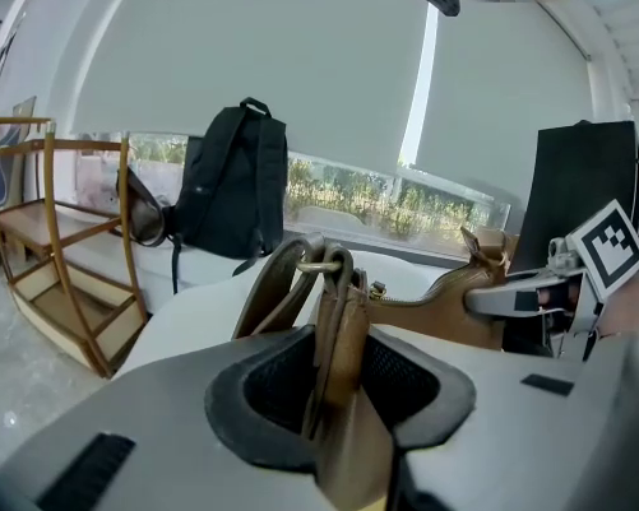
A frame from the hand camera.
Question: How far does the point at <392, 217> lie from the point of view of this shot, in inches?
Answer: roughly 42.6 in

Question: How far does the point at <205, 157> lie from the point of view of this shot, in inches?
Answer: roughly 19.3 in

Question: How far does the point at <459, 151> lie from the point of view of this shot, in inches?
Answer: roughly 22.7 in

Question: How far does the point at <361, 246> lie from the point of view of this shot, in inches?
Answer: roughly 31.7 in

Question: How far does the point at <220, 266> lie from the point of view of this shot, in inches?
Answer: roughly 21.5 in

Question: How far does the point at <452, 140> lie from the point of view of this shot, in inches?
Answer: roughly 22.2 in

